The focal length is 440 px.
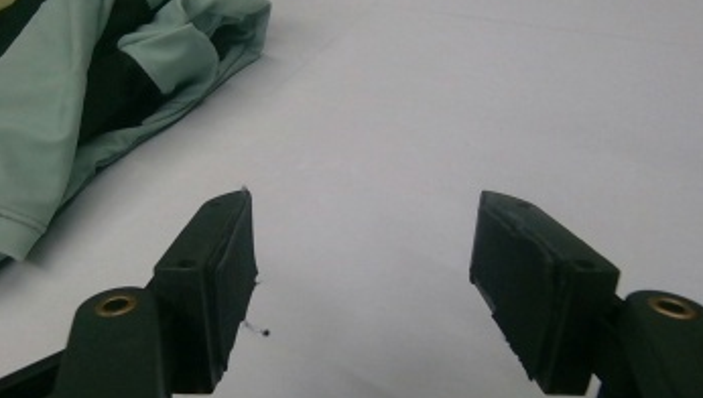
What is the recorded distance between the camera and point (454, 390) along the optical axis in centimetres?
13.0

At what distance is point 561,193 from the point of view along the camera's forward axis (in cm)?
18.5

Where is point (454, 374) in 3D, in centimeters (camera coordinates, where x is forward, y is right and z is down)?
(13.3, 3.1, 5.3)

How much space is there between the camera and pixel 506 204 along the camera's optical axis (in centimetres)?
9.6

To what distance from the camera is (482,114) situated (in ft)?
0.747

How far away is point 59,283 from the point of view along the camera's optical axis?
16.3 centimetres

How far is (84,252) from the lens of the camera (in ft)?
0.568

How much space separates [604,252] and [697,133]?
0.096 m

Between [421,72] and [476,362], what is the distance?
17.5cm

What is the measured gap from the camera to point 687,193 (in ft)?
0.601

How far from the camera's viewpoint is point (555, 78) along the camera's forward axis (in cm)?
24.9

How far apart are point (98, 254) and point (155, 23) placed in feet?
0.386

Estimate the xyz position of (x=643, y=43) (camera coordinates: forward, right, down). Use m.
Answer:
(0.273, 0.173, -0.092)

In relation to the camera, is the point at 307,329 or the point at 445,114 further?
the point at 445,114

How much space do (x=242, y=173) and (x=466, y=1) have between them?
22.6 centimetres

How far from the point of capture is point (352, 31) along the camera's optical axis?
30.3cm

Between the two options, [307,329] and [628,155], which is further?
[628,155]

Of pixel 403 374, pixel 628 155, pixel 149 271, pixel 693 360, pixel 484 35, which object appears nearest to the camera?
pixel 693 360

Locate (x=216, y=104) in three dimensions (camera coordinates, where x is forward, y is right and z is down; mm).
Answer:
(246, -76, -53)

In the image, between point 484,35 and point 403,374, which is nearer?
point 403,374

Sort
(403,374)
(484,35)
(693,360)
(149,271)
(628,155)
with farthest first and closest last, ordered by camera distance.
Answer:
1. (484,35)
2. (628,155)
3. (149,271)
4. (403,374)
5. (693,360)

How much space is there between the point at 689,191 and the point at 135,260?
8.81 inches
